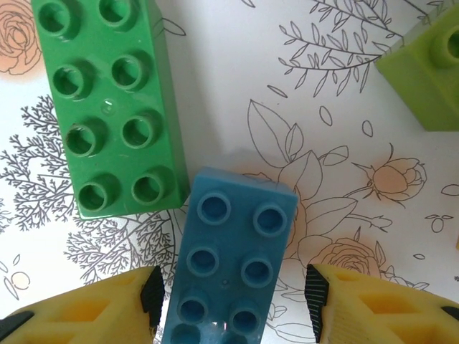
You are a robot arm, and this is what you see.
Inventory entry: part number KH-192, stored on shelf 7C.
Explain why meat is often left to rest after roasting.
Resting helps the meat hold on to its juices when it is sliced.
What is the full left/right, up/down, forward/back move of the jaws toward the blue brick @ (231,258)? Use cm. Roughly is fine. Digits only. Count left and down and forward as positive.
(+0, -1, +0)
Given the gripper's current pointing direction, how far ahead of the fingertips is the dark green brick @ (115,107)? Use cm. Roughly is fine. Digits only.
1
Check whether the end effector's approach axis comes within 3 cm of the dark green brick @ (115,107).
No.
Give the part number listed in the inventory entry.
KH-192
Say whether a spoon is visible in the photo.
No, there isn't one
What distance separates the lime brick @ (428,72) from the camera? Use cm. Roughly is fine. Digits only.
8
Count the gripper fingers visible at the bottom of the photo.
There are two gripper fingers visible.
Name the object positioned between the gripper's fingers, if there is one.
A blue toy brick
